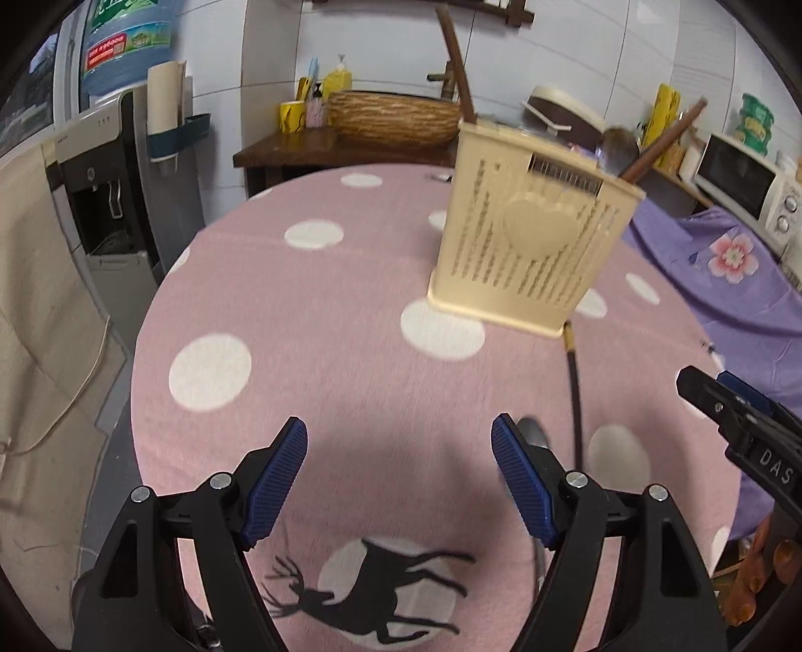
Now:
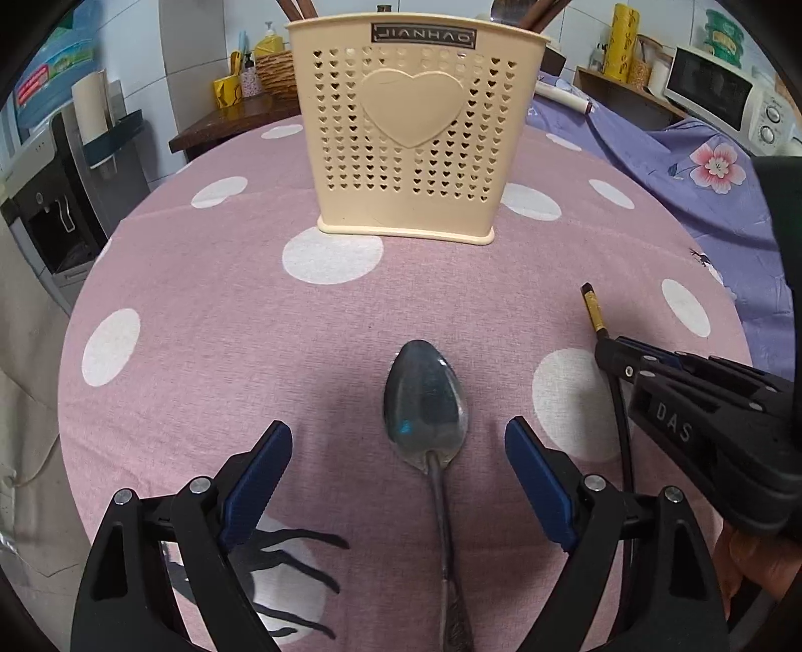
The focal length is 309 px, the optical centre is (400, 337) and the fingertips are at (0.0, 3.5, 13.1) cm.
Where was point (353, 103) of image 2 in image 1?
[497, 214]
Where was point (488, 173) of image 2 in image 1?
[575, 286]
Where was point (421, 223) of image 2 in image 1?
[513, 315]
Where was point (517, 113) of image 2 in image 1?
[608, 248]
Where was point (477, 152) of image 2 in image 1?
[572, 269]
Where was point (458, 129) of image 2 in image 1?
[565, 251]
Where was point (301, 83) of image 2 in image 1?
[460, 182]
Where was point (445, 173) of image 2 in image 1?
[545, 281]
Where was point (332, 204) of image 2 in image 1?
[448, 286]
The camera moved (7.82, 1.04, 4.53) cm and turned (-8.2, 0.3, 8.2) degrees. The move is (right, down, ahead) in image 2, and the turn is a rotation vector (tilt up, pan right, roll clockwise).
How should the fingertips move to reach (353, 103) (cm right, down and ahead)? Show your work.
In image 1: (497, 214)
Lens distortion: too large to triangulate
Depth by eye ≈ 13.6 cm
Right of the camera ≈ -2.6 cm
Down from the camera ≈ -13.2 cm
Offset = (right, down, depth) − fingertips = (-2.6, -13.2, 13.6) − (0.0, 3.5, 13.1) = (-2.6, -16.7, 0.5) cm
Between the fingers? no
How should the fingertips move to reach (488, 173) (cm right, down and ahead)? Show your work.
In image 1: (575, 286)
Lens distortion: too large to triangulate
Depth by eye ≈ 16.9 cm
Right of the camera ≈ 5.6 cm
Down from the camera ≈ -10.3 cm
Offset = (right, down, depth) − fingertips = (5.6, -10.3, 16.9) − (0.0, 3.5, 13.1) = (5.6, -13.8, 3.8) cm
Between the fingers? no
